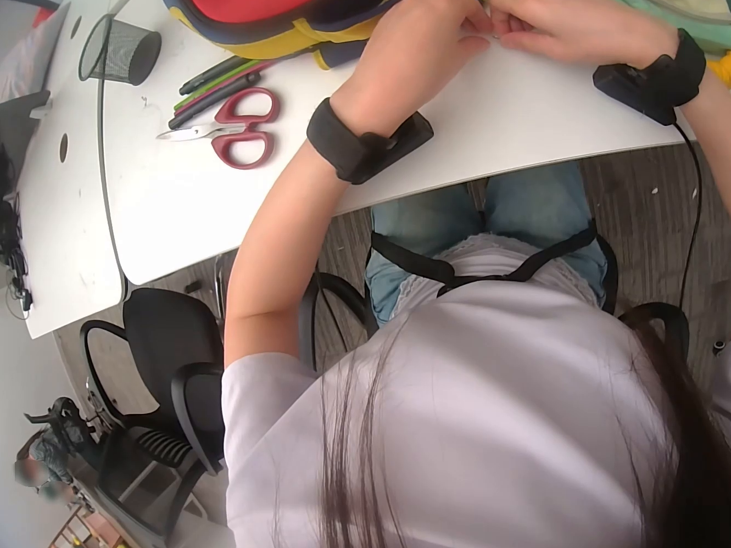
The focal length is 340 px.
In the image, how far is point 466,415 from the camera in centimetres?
15.2

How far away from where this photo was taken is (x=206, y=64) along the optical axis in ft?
1.016

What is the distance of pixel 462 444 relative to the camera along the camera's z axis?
0.465 feet

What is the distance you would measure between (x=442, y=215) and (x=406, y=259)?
0.340ft

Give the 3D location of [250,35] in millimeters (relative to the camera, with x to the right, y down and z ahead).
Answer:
(-92, -169, 191)

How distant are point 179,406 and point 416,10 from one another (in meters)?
0.769

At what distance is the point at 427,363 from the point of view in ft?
0.618

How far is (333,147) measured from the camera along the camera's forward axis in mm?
181

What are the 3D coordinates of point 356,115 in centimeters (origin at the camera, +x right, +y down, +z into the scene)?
(-0.8, -8.8, 17.5)

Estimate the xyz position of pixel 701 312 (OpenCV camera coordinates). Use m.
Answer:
(1.093, 0.140, 0.700)

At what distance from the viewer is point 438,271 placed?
343mm

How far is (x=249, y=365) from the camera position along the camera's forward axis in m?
0.235

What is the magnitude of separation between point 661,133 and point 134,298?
48.33 inches

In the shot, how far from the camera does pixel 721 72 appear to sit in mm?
116

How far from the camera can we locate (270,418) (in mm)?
212
